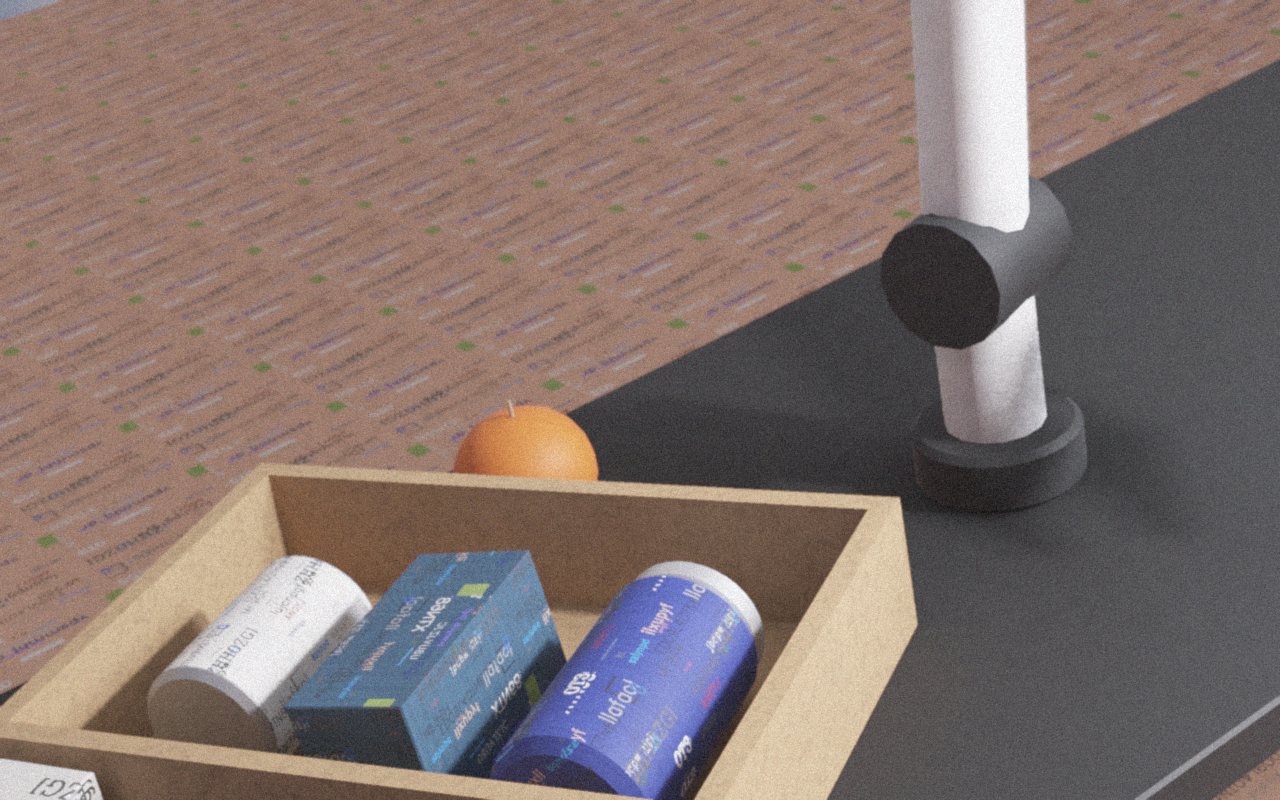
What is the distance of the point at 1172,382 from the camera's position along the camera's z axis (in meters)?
1.291

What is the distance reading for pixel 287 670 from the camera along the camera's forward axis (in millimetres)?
1063

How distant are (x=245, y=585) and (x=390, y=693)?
258mm

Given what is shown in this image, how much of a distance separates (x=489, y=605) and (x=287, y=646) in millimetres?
113

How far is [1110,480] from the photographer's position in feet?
3.946

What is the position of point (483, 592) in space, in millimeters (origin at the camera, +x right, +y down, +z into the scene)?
(-75, 92, 1037)

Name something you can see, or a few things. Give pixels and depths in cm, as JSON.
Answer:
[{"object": "can", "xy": [257, 659], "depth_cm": 105.6}]

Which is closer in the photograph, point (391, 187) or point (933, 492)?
point (933, 492)

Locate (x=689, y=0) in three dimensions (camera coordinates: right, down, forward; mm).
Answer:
(104, -842, 4581)

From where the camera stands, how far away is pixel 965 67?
3.578 feet

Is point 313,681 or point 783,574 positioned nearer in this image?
point 313,681

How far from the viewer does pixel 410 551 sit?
1207mm

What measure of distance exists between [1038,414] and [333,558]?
403 millimetres

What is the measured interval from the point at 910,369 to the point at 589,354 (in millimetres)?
1740

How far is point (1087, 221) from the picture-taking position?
1523 millimetres

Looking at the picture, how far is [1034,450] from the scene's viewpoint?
117.7 centimetres

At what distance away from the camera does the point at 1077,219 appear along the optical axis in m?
1.529
